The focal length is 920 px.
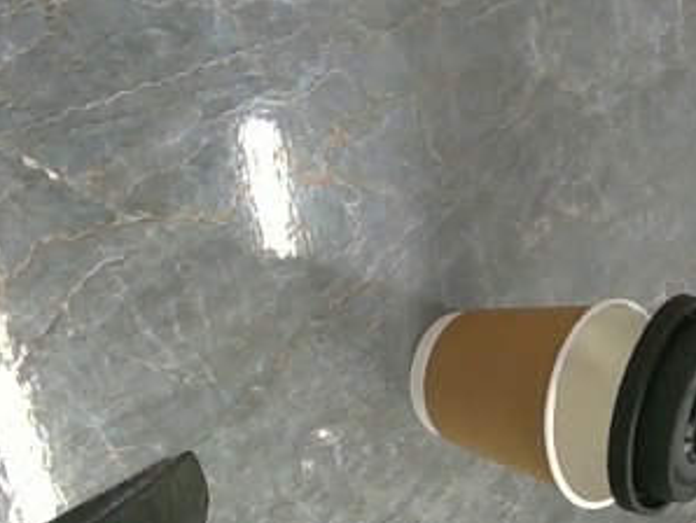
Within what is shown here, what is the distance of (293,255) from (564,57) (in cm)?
20.1

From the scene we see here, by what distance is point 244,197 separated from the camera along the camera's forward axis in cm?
36.0

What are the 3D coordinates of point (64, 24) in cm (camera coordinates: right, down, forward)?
(-8.9, -7.4, 31.3)

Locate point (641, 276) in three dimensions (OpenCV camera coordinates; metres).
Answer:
(0.180, 0.009, 0.547)

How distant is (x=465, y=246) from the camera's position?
0.443m

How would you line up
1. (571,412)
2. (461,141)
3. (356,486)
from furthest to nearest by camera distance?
1. (461,141)
2. (356,486)
3. (571,412)

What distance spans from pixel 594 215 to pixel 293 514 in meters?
0.245

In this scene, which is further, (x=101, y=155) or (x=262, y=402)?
(x=262, y=402)

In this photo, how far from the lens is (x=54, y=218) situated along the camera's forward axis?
0.314 metres

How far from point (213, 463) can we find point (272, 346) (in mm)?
51

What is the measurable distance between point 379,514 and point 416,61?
20.5 centimetres

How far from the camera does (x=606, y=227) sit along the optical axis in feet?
1.707

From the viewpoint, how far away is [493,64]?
0.448 metres

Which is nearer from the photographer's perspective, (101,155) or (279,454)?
(101,155)

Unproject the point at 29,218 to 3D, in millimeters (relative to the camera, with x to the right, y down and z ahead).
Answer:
(-100, -13, 309)

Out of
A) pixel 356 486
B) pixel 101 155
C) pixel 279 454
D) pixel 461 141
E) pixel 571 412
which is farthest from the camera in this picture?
pixel 461 141

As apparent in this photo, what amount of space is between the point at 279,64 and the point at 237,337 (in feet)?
0.348

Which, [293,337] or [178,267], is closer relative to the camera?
[178,267]

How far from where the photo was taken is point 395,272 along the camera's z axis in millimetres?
413

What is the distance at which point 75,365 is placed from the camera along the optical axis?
12.60 inches

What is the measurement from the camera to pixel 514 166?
46.4 cm

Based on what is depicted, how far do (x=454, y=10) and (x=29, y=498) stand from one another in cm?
27.2

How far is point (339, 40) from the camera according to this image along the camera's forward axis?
38.6 centimetres
